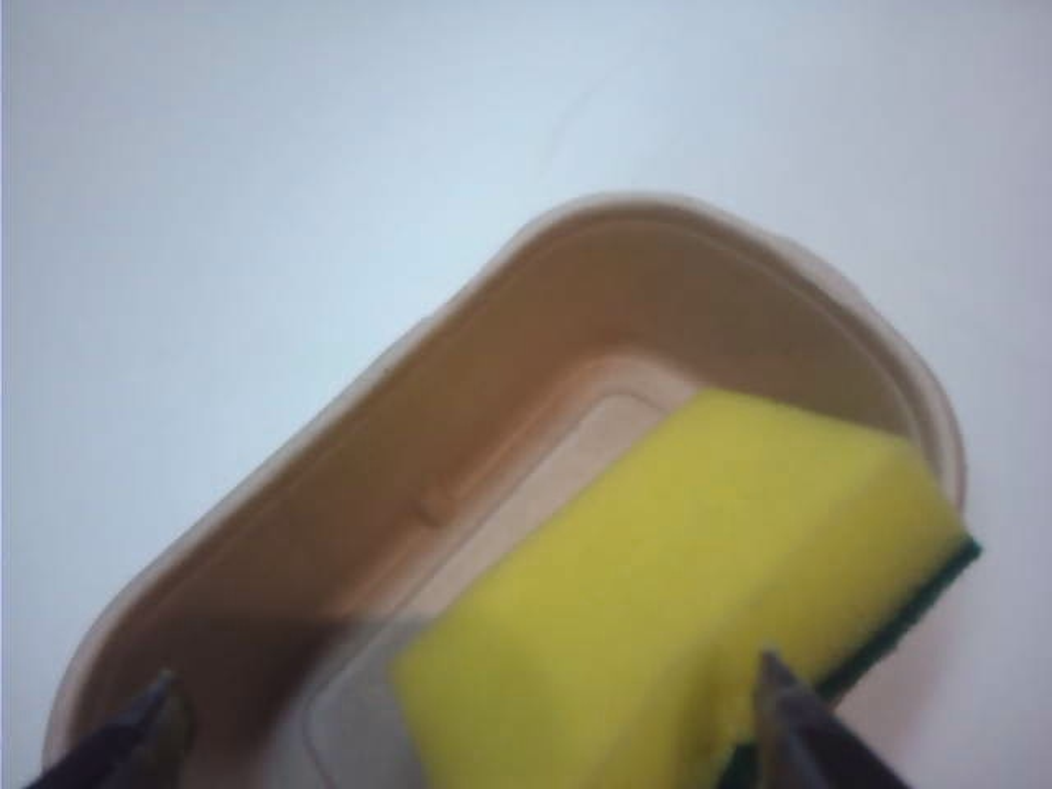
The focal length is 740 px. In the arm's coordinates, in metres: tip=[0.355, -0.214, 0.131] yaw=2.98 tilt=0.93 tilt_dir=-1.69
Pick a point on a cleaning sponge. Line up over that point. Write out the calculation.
Cleaning sponge: at (758, 525)
Spot straight below the gripper: (503, 707)
Gap right in the picture ≈ 0.046 m
Gap up in the picture ≈ 0.032 m
Picture right, in the arm's axes = (cos(yaw), sin(yaw)) = (cos(2.98), sin(2.98)) = (-0.987, 0.161)
Picture up, in the arm's axes = (-sin(yaw), cos(yaw)) = (-0.161, -0.987)
Move = gap right × picture right + gap up × picture up = 0.046 × (-0.987, 0.161) + 0.032 × (-0.161, -0.987) = (-0.051, -0.024) m
Target = tip + move = (0.355, -0.214) + (-0.051, -0.024) = (0.304, -0.238) m
Length of the move = √((-0.051)² + (-0.024)²) = 0.056 m
Lined up before the move (within 0.02 m)? 0.056 ≥ 0.02, so no
